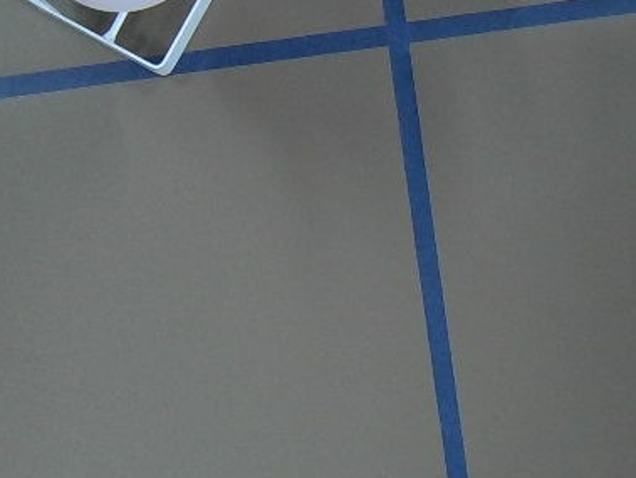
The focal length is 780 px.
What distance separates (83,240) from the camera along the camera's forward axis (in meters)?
0.394

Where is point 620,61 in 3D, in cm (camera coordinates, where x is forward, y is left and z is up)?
(38.2, -14.9, 8.8)

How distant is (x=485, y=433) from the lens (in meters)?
0.377

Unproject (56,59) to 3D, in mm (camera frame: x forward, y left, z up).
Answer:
(397, 128, 87)

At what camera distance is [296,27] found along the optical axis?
39.2 cm

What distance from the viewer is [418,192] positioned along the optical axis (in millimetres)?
383

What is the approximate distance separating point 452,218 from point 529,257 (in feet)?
0.141

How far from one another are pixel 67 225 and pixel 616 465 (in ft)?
0.972

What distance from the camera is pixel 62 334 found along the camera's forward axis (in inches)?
15.45

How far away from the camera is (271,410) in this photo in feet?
1.262

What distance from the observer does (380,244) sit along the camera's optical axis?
38.4 centimetres

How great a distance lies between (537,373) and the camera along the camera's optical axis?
378 mm

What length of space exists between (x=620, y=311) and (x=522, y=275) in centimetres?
5.1

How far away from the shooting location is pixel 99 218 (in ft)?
1.292

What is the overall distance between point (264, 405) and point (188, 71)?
0.552 feet

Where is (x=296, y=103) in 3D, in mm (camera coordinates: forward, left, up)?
(390, 10, 67)

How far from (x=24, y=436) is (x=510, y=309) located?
249 millimetres

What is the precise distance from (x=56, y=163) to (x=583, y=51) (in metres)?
0.265
